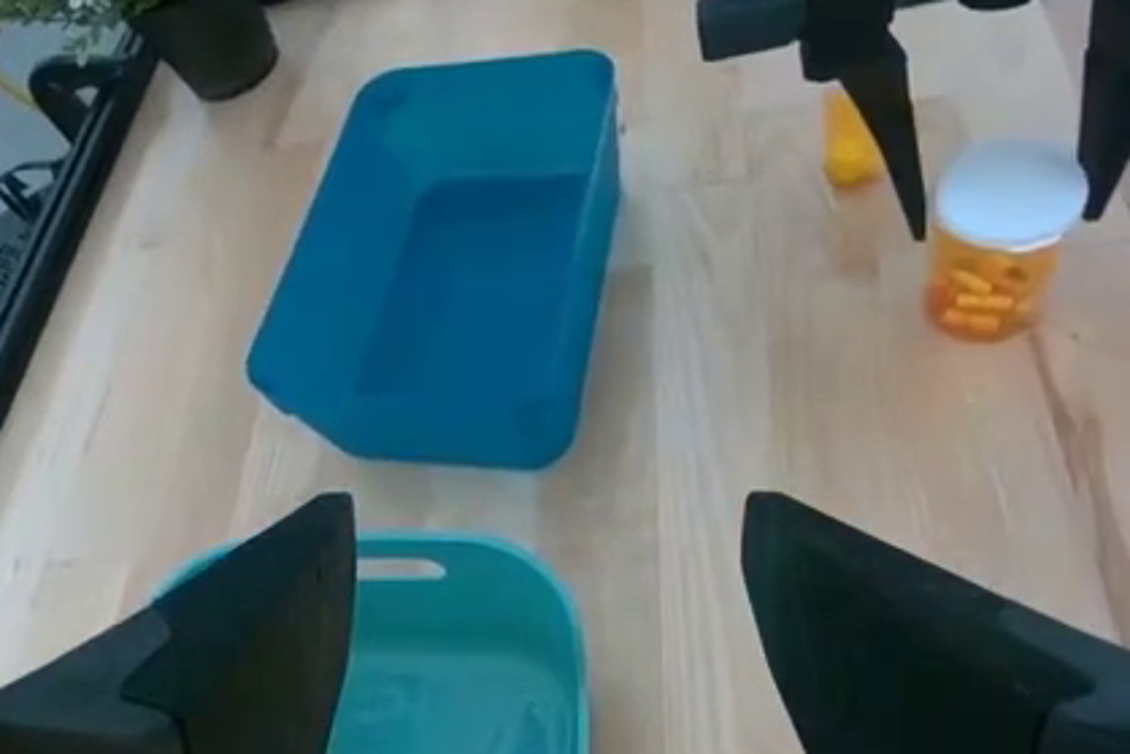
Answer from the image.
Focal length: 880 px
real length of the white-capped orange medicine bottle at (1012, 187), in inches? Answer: 2.9 inches
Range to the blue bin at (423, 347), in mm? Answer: 411 millimeters
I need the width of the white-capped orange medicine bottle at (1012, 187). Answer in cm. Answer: 4.2 centimeters
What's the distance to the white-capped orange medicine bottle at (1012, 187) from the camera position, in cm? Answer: 28.6 centimeters
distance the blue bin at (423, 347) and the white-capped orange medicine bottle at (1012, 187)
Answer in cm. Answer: 24.2 centimeters
